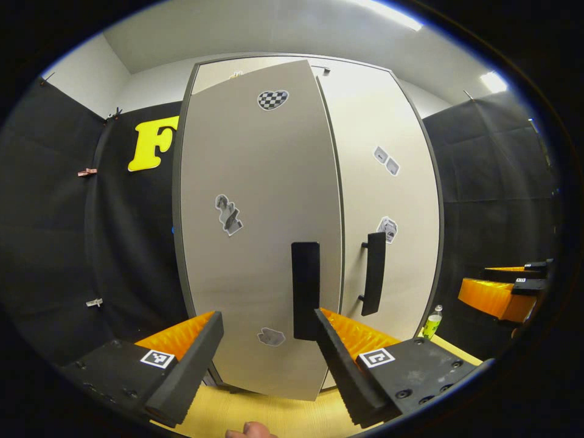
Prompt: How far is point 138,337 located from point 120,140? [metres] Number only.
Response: 1.283

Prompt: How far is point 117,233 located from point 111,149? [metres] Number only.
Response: 0.555

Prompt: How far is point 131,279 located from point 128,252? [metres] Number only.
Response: 0.163

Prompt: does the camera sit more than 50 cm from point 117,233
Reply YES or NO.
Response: YES.

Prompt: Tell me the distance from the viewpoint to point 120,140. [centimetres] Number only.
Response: 68.0

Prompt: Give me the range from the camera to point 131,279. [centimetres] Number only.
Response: 67.9

